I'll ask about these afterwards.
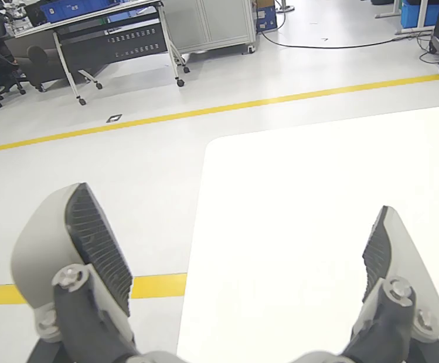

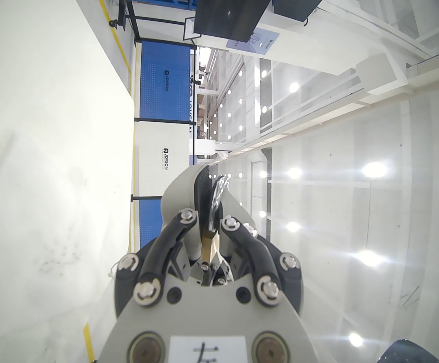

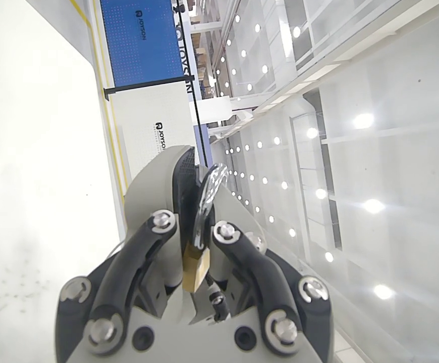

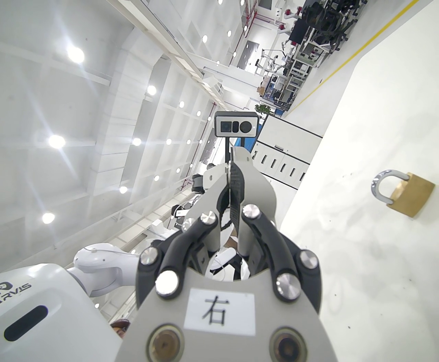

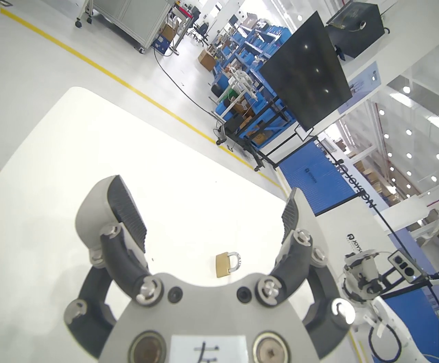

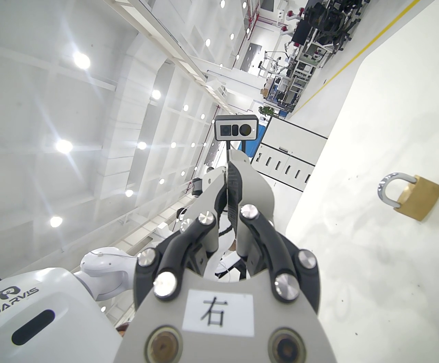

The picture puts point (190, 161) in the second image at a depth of 3.22 m.
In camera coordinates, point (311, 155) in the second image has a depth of 4.78 m.
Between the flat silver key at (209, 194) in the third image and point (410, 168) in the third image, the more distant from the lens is point (410, 168) in the third image.
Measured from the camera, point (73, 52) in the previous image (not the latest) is 1.38 m away.
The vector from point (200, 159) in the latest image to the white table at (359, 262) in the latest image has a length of 6.42 m.
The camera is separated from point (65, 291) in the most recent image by 0.30 m.
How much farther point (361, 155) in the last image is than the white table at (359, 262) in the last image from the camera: 0.09 m.
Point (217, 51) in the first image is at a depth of 3.22 m.
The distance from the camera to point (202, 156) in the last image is 6.50 m.
